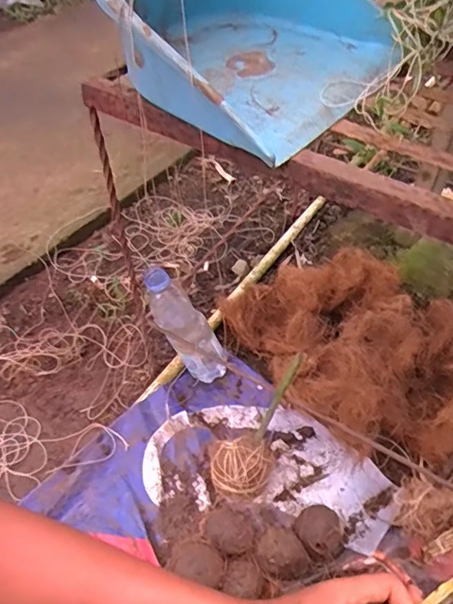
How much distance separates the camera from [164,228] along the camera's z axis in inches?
43.67

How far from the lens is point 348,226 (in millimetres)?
1034

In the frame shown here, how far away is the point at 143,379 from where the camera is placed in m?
0.829

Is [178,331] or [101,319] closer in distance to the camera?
[178,331]

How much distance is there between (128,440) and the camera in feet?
2.388

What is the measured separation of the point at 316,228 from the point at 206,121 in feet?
2.306

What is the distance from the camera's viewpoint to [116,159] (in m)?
1.173

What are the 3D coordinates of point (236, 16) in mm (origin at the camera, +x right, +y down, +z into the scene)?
(10, -298, 554)

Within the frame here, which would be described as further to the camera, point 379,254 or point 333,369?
point 379,254

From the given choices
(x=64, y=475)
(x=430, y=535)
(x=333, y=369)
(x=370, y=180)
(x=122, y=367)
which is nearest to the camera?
(x=370, y=180)

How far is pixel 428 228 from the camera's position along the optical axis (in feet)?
1.229

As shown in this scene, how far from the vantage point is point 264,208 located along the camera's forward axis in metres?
1.134

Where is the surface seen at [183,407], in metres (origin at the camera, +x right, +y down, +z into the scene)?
(-0.068, 0.167, 0.774)

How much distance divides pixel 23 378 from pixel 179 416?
0.286 m

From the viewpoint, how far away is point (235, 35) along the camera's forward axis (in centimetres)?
55.7

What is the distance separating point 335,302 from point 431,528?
0.380 meters

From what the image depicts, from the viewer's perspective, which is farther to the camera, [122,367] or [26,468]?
[122,367]

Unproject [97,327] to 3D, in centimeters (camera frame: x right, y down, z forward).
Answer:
(-23.8, 4.9, 91.8)

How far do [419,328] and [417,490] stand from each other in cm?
25.1

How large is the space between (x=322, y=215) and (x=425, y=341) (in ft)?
1.411

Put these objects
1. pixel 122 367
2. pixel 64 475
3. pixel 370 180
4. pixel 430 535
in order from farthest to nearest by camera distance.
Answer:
1. pixel 122 367
2. pixel 64 475
3. pixel 430 535
4. pixel 370 180

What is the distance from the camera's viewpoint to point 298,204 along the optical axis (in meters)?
1.117
